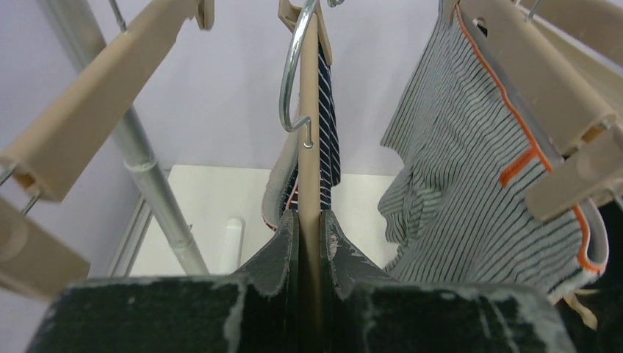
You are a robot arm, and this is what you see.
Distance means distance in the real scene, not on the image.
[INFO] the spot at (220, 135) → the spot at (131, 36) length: 20.0 inches
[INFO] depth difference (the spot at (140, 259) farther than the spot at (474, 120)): 12.3 inches
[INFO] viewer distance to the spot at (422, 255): 11.5 inches
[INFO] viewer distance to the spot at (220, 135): 26.1 inches
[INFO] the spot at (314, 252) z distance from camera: 4.5 inches
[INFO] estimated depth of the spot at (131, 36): 6.5 inches
